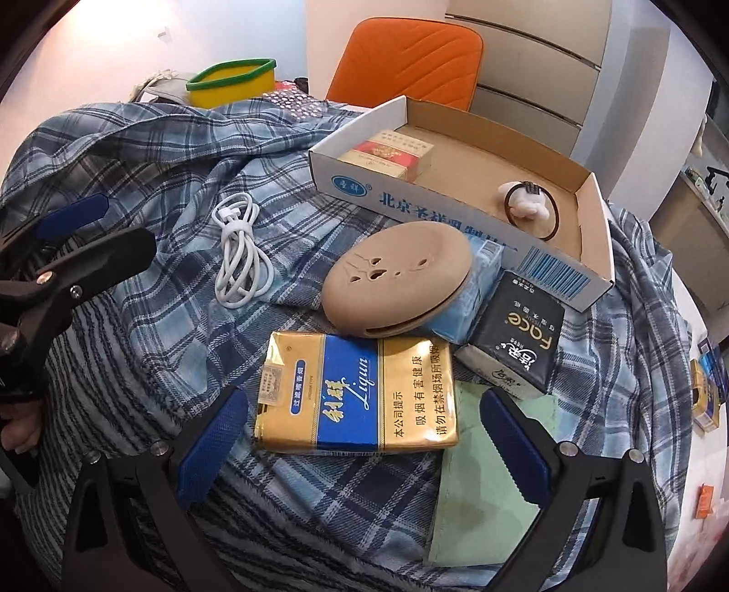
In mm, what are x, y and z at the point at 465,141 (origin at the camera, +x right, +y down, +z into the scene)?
(119, -194, 271)

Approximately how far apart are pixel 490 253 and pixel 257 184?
21.2 centimetres

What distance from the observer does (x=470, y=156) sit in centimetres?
25.7

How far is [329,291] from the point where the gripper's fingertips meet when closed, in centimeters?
4.9

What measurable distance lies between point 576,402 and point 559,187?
0.247 meters

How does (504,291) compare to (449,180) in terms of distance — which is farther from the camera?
(449,180)

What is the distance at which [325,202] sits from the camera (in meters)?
0.213

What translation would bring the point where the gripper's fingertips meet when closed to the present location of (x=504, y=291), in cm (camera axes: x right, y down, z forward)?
(7.6, -4.5, 1.2)

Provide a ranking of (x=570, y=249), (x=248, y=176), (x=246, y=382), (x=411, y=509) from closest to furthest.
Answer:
(x=411, y=509), (x=246, y=382), (x=570, y=249), (x=248, y=176)

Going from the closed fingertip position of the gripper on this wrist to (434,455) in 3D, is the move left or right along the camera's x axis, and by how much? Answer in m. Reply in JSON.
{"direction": "right", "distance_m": 0.032}

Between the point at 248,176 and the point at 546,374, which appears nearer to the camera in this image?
the point at 546,374

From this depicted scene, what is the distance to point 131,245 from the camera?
0.074m

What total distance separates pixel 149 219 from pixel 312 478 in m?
0.252

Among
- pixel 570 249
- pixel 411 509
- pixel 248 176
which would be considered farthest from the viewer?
pixel 248 176

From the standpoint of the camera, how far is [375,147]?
21.7cm

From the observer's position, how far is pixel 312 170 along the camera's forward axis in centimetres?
20.2

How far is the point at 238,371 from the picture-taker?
13.7cm

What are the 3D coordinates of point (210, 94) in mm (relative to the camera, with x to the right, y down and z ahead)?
(-222, -308, 268)

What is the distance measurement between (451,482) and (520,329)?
8.1 centimetres

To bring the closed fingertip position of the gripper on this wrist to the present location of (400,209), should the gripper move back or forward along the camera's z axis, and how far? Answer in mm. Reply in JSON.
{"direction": "forward", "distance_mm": 61}

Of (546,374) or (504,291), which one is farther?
(504,291)

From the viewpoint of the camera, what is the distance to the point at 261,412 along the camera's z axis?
0.353 feet

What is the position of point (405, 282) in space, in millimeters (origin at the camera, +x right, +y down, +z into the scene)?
(18, -11, 121)

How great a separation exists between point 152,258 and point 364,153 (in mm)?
187

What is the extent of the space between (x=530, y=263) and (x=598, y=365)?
0.082 metres

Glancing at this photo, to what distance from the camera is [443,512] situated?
0.316 feet

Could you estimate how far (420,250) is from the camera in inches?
5.23
